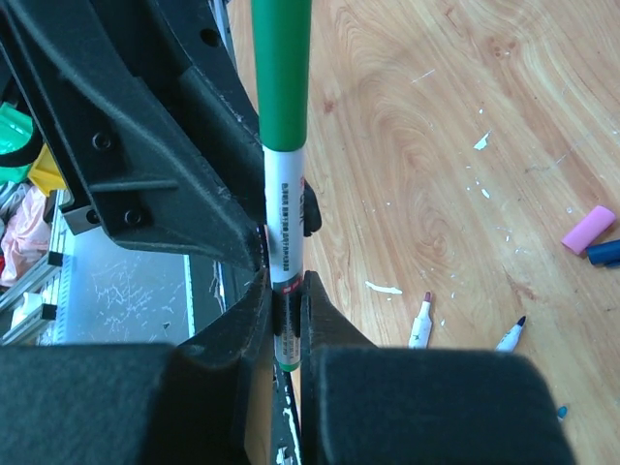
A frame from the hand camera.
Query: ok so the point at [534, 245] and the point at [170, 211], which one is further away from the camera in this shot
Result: The point at [534, 245].
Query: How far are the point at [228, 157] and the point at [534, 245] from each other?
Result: 21.7cm.
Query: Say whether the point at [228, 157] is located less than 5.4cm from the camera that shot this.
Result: No.
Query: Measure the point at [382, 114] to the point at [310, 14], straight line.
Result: 30.5cm.
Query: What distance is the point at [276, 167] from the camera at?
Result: 9.1cm.
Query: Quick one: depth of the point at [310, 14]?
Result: 7.0cm.
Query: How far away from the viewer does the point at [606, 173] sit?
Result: 23.5cm.
